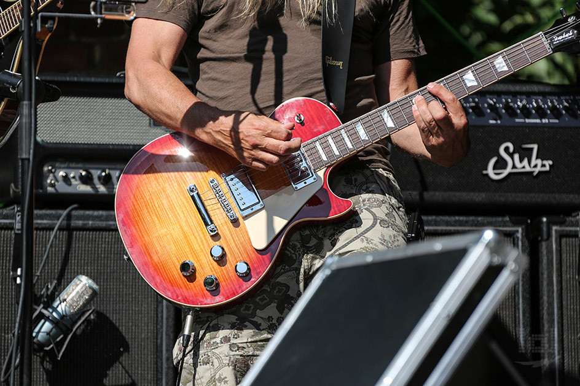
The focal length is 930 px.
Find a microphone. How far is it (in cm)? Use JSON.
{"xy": [64, 311], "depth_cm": 176.8}
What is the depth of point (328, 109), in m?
1.563
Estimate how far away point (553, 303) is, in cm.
188.5
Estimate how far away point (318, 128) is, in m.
1.554
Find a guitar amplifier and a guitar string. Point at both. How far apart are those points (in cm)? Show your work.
Guitar amplifier: at (88, 138), depth ≈ 187.8 cm
Guitar string: at (453, 83), depth ≈ 158.9 cm
Difference across the image ≈ 69.0 cm
Depth difference = 187.8 - 158.9 = 28.9 cm
Distance = √(difference across the image² + depth difference²) = √(69.0² + 28.9²) = 74.8 cm
